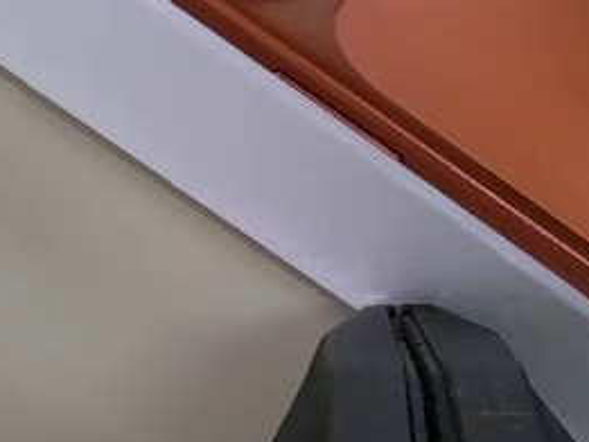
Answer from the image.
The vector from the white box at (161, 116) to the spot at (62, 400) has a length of 3.1 cm.
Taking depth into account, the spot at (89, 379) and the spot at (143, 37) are 3.5 cm apart.
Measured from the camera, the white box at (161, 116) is 9.7 cm away.
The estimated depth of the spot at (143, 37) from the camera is 9.2 cm.
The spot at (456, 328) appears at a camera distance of 8.7 cm.
